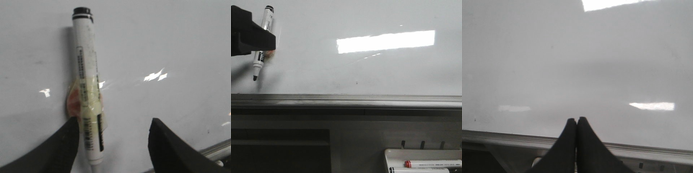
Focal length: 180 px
Query: From fingertips to the small orange holder near (x=73, y=103), what's the distance?
Result: 0.037 metres
